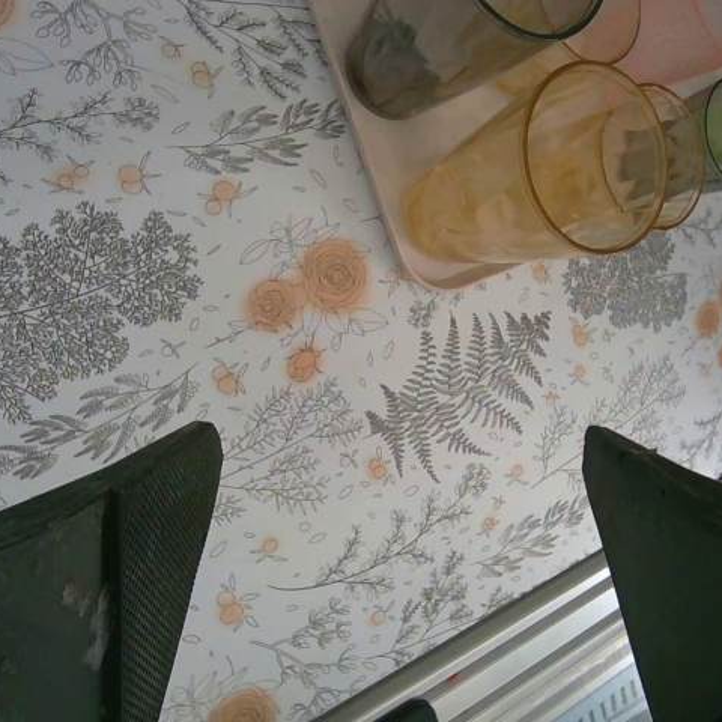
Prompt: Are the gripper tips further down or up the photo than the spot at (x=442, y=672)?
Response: up

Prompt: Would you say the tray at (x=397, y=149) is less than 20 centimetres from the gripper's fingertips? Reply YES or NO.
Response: NO

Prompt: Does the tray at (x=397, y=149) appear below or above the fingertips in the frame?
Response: above

